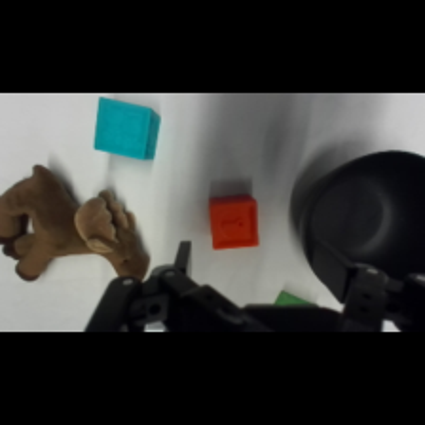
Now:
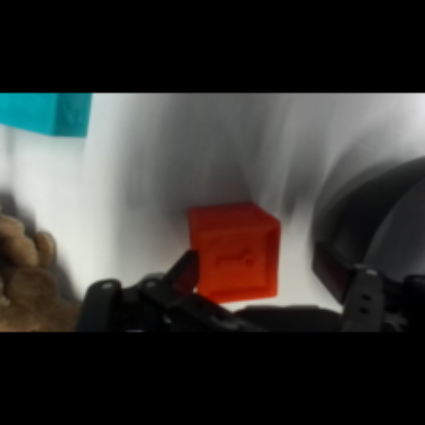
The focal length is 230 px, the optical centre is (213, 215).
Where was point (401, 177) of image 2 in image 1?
[331, 174]
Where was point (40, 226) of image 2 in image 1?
[128, 208]
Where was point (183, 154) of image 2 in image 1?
[205, 166]
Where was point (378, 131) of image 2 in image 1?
[330, 147]
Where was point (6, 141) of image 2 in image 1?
[116, 163]
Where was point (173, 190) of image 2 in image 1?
[200, 187]
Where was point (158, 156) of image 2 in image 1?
[191, 168]
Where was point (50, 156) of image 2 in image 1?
[135, 170]
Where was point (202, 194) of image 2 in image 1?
[217, 189]
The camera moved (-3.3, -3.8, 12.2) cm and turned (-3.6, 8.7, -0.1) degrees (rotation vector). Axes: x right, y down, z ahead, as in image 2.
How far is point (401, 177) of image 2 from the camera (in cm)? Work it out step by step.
Same point in image 1: (331, 174)
Lens distortion: small
With the camera's turn undone = (331, 174) rotated by (3.6, -8.7, 0.1) degrees = (291, 162)
Shift in x = 291 − 401 = -110 px
Pixels from centre = 291 − 213 = 78 px
Depth = (focal length × move right − pixels from centre × move ahead) / shift = (230 × (-3.3) − 78 × 12.2) / (-110) = (-759 − 951.6) / (-110) = -1710.6 / (-110) = 15.6 cm
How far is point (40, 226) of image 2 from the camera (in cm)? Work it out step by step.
Same point in image 1: (128, 208)
Lens distortion: small
With the camera's turn undone = (128, 208) rotated by (3.6, -8.7, 0.1) degrees = (85, 192)
Shift in x = 85 − 40 = 45 px
Pixels from centre = 85 − 213 = -128 px
Depth = (focal length × move right − pixels from centre × move ahead) / shift = (230 × (-3.3) − (-128) × 12.2) / 45 = (-759 − (-1561.6)) / 45 = 802.6 / 45 = 17.8 cm
